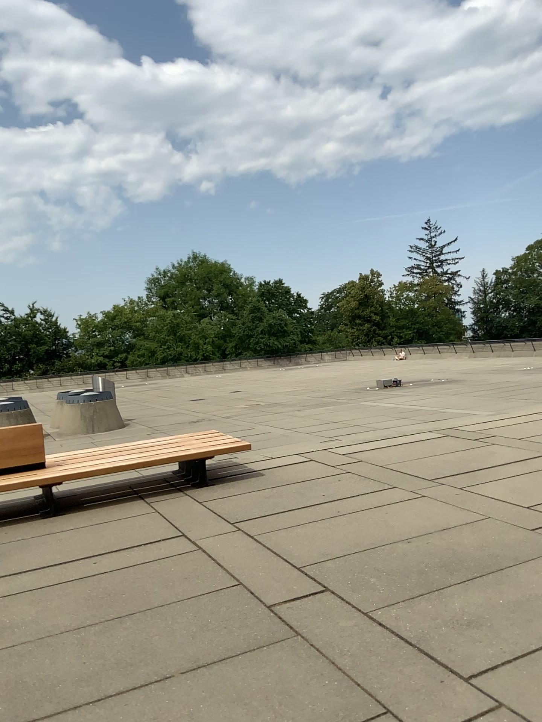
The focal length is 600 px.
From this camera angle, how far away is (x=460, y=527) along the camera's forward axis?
14.5 feet

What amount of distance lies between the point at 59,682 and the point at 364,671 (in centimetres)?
139

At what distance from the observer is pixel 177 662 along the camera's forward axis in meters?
2.85

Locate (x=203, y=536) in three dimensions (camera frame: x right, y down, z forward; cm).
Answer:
(-53, 137, 464)

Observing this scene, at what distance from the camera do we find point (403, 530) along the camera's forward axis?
14.5ft

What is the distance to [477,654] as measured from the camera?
273cm

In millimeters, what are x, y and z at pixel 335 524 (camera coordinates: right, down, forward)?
(494, 1284, 4645)

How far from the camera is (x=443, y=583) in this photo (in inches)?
138

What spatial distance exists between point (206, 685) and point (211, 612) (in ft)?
2.24

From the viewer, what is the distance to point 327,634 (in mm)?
3002

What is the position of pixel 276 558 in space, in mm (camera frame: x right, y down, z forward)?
(31, 1347, 4047)

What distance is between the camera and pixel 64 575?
13.4 ft

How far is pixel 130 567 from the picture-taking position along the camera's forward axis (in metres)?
4.13

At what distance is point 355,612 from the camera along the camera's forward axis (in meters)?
3.22
